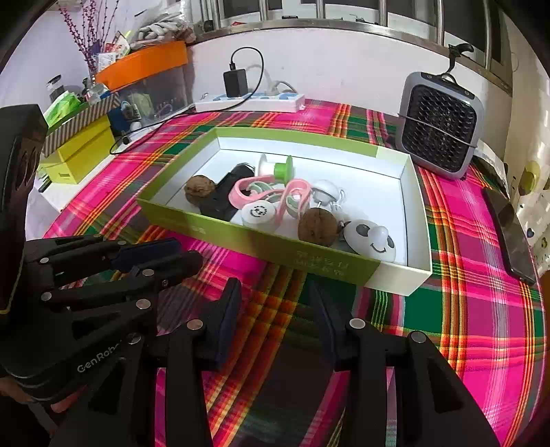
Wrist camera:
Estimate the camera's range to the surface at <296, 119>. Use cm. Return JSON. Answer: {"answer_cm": 34.1}
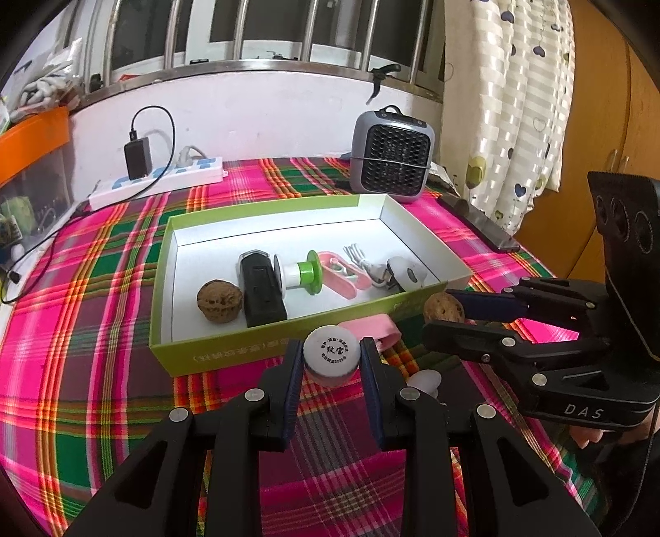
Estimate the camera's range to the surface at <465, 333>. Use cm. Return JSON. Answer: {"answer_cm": 11.4}
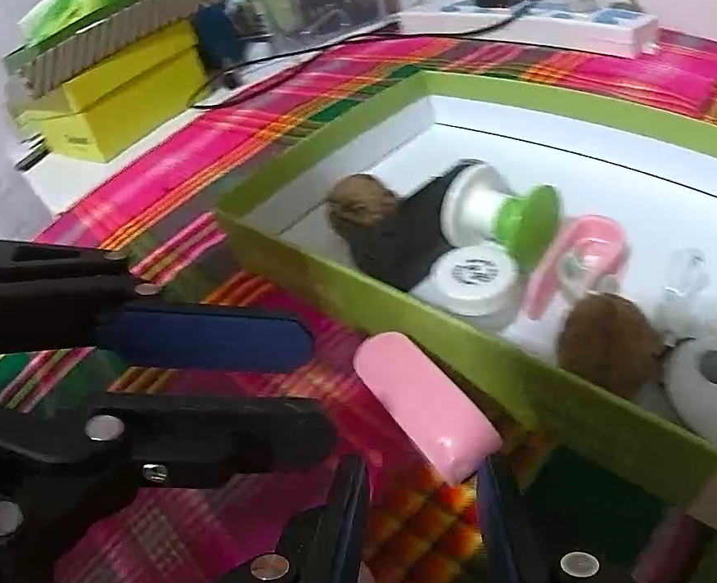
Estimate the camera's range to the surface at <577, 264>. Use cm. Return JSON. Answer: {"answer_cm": 15.5}
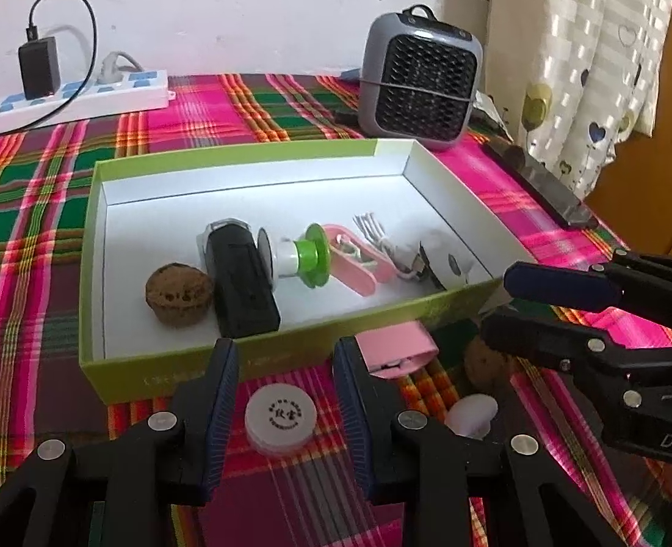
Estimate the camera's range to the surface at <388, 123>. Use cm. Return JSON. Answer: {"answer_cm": 33.9}
